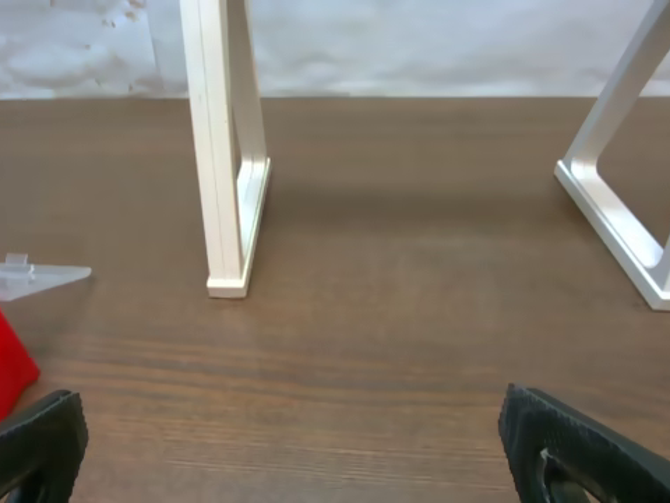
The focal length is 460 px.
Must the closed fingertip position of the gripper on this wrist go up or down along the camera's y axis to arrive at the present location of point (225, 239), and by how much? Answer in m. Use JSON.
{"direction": "up", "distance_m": 0.039}

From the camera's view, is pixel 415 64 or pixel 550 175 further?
pixel 415 64

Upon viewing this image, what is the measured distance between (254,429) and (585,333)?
20.7 centimetres

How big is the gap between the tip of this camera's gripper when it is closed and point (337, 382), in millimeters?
167

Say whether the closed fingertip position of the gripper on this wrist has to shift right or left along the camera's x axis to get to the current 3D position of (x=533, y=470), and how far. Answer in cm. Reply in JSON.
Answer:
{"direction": "right", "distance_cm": 4.7}

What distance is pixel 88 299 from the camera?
11.86 inches

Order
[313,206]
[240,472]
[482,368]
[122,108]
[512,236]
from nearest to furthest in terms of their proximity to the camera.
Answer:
[240,472] < [482,368] < [512,236] < [313,206] < [122,108]

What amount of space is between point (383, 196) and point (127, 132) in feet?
0.984

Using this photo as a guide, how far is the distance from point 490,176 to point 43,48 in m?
0.537

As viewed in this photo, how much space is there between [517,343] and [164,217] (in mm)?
282

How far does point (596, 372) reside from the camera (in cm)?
27.1

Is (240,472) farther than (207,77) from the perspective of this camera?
No

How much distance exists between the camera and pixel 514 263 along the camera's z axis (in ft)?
1.118

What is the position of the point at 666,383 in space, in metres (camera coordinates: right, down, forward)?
(0.182, 0.073, 0.267)

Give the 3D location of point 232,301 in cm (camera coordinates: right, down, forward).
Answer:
(-7.0, 3.4, 30.6)

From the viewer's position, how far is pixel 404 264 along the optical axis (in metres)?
0.337

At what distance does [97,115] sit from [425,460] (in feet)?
1.695

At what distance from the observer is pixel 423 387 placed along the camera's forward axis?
260mm

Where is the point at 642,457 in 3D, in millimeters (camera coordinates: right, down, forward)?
(45, 30, 71)

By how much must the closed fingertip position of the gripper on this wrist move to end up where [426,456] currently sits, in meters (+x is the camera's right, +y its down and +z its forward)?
(0.053, 0.070, 0.131)

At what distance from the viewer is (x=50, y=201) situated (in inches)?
15.28

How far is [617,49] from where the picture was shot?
54.0 cm

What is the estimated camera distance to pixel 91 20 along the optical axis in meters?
0.511

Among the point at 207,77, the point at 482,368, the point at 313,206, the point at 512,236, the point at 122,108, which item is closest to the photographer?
the point at 207,77

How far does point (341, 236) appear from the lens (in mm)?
361

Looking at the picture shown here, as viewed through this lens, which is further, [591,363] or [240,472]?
[591,363]

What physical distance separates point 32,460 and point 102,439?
0.181 metres
